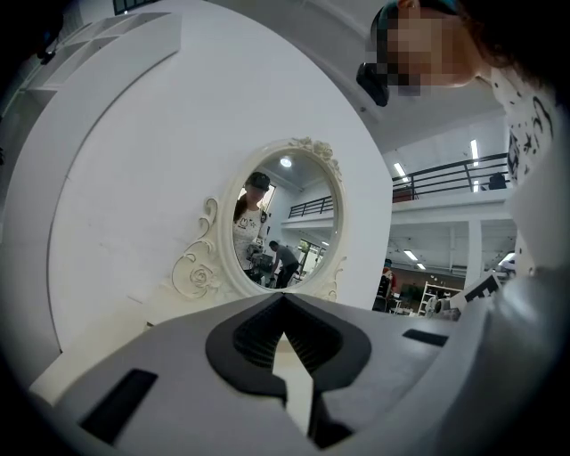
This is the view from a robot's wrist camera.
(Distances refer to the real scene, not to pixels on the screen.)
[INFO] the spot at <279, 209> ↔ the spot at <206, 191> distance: 10.2 inches
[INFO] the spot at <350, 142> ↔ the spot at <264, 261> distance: 33.7 inches
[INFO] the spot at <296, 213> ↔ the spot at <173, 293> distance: 19.7 inches
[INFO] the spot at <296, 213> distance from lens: 20.8 inches
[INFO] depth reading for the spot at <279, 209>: 19.4 inches
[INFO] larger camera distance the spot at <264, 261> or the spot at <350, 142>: The spot at <350, 142>
